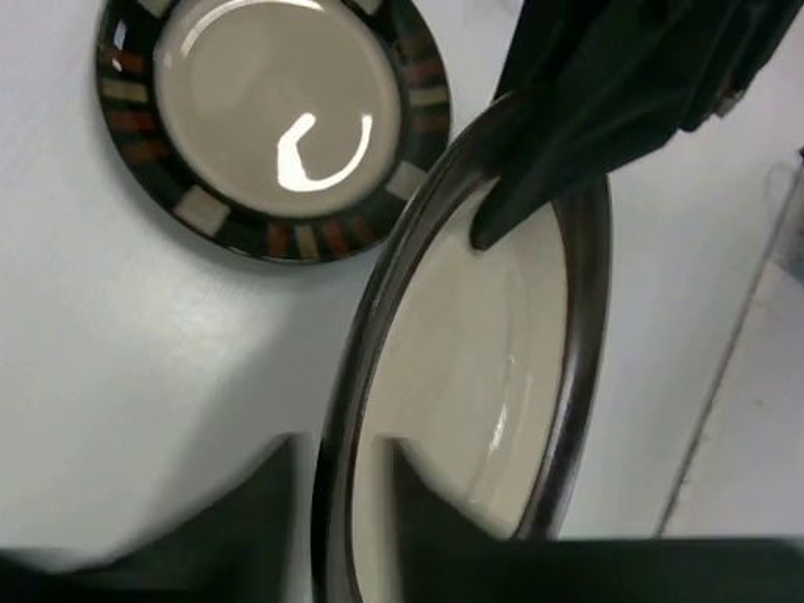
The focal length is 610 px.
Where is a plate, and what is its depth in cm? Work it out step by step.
Location: (284, 125)
Opposite edges: (110, 132), (448, 132)
Size in pixels = 448 - 110 = 338 px
True size ≈ 21.5 cm
Depth = focal length × true size / size in pixels = 610 × 21.5 / 338 = 38.8 cm
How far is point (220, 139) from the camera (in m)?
0.38
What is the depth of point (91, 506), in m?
0.35
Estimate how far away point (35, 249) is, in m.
0.34
